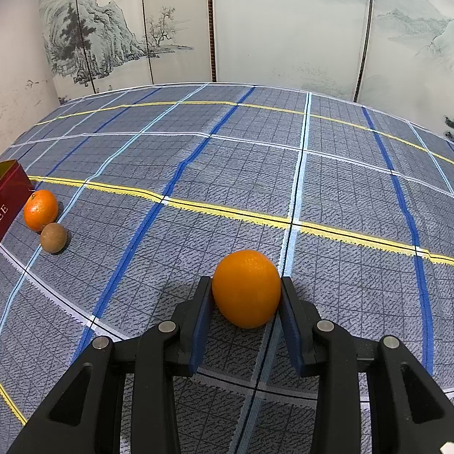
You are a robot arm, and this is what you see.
Numbering them 1 and 2 from the left in this photo, which gets number 1, the small brown fuzzy kiwi-like fruit at <54, 235> or the orange at <246, 280>?
the small brown fuzzy kiwi-like fruit
Turning the photo upside down by spinning it 180 degrees, on which side would the small brown fuzzy kiwi-like fruit at <54, 235> appear, right or left?
right
